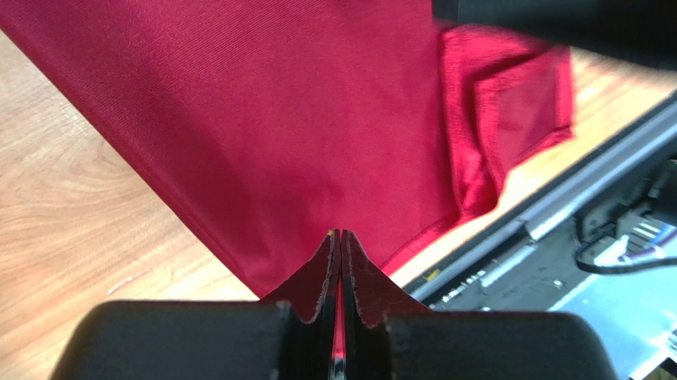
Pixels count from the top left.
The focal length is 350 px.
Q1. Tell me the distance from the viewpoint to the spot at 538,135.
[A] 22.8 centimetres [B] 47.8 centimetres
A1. [A]

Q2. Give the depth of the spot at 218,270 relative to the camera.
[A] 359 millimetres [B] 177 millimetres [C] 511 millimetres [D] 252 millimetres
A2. [B]

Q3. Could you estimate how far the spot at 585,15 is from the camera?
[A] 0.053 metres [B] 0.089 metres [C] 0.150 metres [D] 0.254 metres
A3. [B]

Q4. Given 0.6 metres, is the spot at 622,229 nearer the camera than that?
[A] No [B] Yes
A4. [B]

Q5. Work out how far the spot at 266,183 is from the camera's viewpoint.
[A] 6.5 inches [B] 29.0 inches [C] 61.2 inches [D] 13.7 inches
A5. [A]

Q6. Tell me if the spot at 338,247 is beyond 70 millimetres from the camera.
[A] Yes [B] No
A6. [A]

